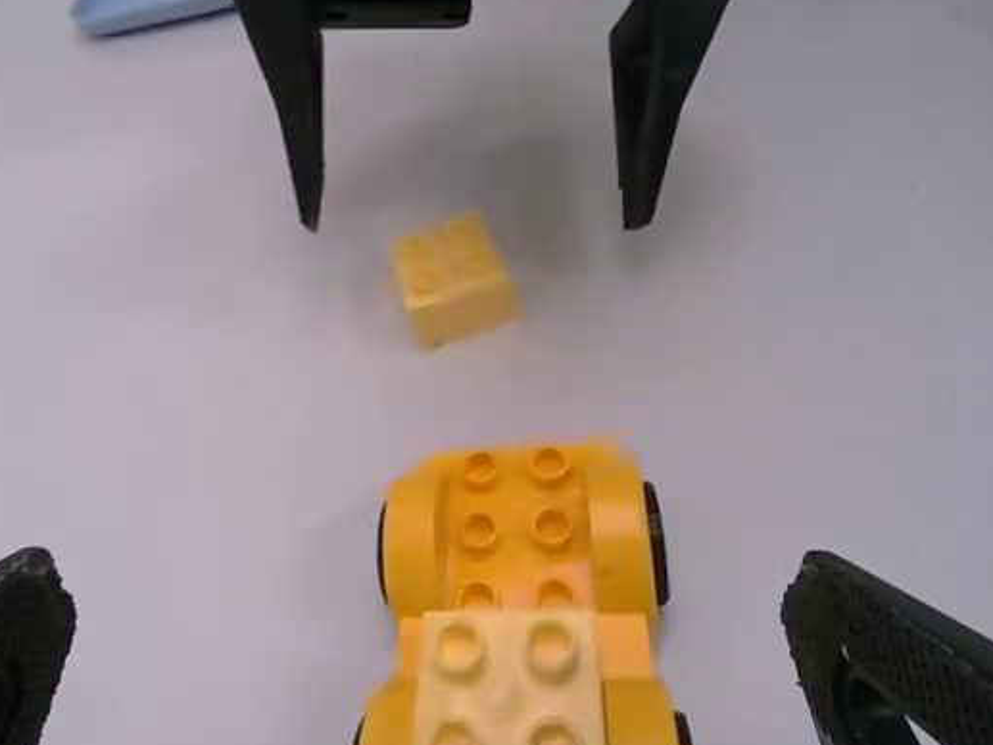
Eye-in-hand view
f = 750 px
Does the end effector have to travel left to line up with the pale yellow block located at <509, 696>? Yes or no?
no
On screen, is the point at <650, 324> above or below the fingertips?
above
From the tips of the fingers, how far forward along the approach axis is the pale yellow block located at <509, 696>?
1.6 cm
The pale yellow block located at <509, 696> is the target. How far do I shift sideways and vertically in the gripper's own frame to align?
1.5 cm right and 4.1 cm down
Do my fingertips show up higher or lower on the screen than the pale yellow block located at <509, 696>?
higher
